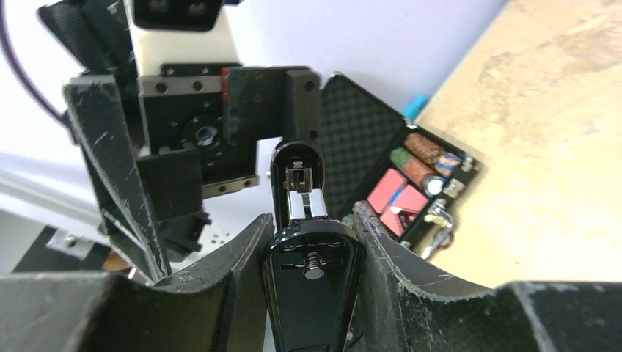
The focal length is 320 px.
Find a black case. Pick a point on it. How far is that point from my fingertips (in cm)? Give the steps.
Where the fingertips would meet: pixel (312, 236), depth ≈ 14.8 cm
Black case: pixel (366, 130), depth ≈ 73.0 cm
Ahead = object depth − fingertip depth = 73.0 − 14.8 = 58.2 cm
Right of the fingertips ≈ 11.5 cm
Down from the fingertips ≈ -14.1 cm
Distance = √(ahead² + right² + down²) = √(58.2² + 11.5² + (-14.1)²) = 61.0 cm
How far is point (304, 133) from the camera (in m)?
0.211
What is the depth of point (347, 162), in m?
0.754
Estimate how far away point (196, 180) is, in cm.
21.1
